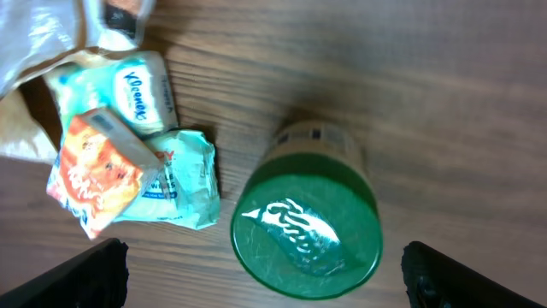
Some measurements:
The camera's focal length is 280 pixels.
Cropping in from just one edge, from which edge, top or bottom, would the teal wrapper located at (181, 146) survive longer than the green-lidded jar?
bottom
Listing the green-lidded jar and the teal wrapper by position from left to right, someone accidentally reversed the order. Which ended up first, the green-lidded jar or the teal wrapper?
the green-lidded jar
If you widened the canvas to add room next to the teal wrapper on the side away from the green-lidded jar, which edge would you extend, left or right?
left
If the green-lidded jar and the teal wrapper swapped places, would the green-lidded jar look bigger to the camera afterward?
no
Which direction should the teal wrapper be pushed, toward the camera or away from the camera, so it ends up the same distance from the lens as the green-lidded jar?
toward the camera
